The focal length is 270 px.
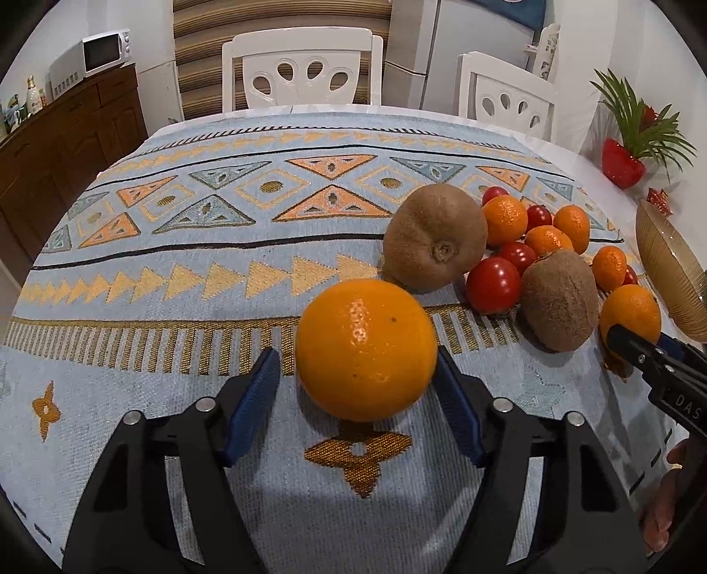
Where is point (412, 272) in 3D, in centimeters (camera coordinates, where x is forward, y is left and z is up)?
(13.4, -3.0, 0.5)

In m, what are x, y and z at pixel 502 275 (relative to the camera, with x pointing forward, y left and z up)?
(0.130, -0.079, 0.004)

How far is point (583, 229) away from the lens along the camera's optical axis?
16.9 centimetres

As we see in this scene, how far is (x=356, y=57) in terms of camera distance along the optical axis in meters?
0.462

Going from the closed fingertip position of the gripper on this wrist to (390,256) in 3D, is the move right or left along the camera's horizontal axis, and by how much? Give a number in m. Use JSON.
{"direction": "right", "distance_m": 0.020}

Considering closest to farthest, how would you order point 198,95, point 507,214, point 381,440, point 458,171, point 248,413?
point 248,413, point 381,440, point 507,214, point 458,171, point 198,95

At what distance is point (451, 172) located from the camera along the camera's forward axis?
0.246 m

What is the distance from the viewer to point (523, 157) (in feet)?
1.016

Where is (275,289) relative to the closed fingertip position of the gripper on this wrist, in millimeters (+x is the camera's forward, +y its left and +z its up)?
(16, 42, 31)

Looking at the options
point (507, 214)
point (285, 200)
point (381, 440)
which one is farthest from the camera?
point (285, 200)

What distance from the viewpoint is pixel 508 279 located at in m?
0.130

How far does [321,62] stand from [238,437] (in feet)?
2.200

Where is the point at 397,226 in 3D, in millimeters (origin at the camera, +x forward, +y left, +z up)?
(137, -23, 29)

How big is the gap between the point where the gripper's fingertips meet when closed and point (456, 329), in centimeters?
5.8

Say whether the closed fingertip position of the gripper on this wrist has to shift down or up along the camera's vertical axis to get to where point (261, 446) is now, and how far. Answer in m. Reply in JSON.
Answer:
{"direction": "down", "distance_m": 0.034}

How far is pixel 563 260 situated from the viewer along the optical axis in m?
0.115

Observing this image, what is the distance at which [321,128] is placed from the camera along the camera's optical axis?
281 mm

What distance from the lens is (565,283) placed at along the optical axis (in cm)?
11.0

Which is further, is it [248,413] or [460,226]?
[460,226]

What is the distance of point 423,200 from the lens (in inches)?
4.98

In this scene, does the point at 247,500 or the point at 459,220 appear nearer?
the point at 247,500

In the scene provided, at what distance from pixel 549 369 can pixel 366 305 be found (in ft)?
0.410

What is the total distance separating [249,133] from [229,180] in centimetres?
10.7

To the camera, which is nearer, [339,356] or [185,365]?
[339,356]

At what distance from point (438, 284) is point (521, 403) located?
8.0cm

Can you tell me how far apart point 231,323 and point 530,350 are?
0.554 ft

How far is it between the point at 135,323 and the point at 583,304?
0.821ft
